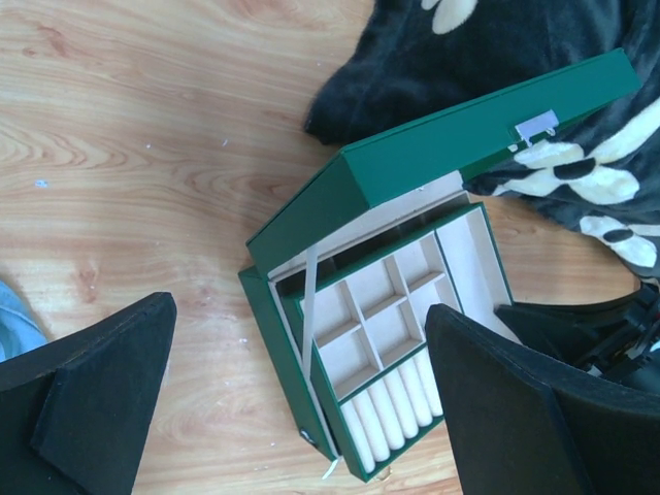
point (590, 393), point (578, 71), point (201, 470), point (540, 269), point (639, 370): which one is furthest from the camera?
point (540, 269)

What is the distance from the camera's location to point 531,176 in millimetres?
441

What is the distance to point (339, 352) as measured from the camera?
360 mm

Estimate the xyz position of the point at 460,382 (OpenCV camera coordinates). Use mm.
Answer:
(34, 35, 117)

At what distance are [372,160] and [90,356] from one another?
0.141 meters

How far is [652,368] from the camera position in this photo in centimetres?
34.8

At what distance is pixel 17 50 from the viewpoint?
304 mm

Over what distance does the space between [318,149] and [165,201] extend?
0.503ft

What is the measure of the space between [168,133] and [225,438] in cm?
26.7

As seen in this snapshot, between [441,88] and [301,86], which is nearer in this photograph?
[441,88]

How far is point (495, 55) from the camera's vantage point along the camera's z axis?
365 mm

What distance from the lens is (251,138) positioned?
39.5 cm

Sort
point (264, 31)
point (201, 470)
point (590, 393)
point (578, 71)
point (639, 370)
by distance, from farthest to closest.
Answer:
point (264, 31) > point (201, 470) > point (639, 370) > point (578, 71) > point (590, 393)

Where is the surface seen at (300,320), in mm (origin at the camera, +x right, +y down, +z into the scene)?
(-22, 54, 328)

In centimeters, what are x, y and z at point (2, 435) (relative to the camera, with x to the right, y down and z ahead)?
(-4.8, 2.7, 6.1)

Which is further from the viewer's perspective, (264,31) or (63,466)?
(264,31)

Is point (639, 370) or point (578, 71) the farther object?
point (639, 370)

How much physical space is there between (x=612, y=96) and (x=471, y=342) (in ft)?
0.795

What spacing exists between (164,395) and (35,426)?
12.46 inches

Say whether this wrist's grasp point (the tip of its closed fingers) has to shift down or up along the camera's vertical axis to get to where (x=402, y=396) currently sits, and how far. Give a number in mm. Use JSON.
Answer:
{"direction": "down", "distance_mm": 104}

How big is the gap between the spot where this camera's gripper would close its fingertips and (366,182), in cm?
7.0

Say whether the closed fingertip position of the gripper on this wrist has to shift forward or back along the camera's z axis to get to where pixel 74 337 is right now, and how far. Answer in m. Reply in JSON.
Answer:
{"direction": "back", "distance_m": 0.051}

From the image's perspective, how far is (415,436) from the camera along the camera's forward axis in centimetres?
37.4

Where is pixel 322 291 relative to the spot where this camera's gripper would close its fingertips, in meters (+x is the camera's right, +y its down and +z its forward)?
(0.004, 0.015, 0.209)

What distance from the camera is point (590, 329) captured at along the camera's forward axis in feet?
1.235

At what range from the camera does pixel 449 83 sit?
0.388m

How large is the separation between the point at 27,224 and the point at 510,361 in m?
0.338
